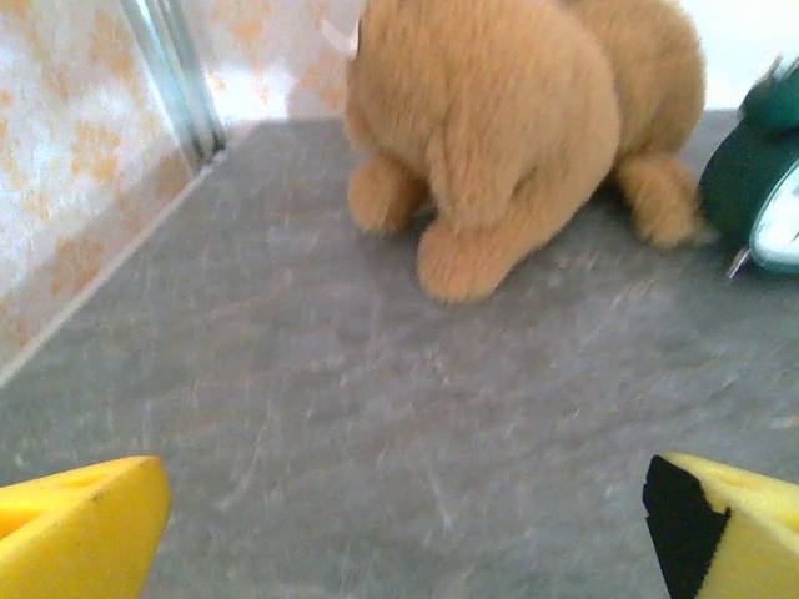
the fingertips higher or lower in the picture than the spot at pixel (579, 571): higher
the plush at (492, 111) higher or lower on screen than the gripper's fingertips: higher
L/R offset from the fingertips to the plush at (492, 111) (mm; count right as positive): +37
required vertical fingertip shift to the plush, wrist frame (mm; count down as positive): -55
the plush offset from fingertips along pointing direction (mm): 142
